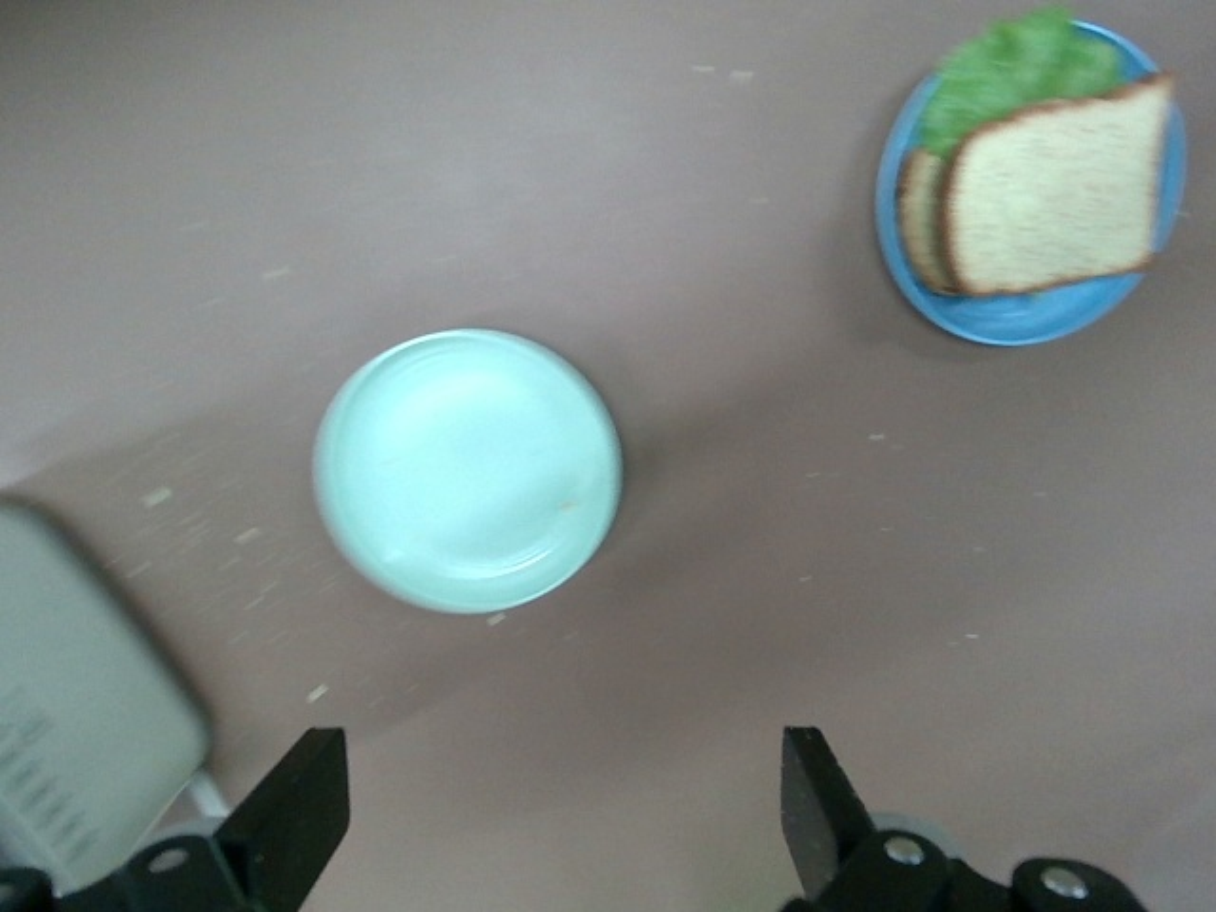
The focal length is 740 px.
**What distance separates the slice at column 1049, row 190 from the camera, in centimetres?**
44.9

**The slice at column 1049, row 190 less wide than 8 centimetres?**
No

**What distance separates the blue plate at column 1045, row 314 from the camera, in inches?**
19.8

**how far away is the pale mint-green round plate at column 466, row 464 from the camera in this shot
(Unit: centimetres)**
51.7

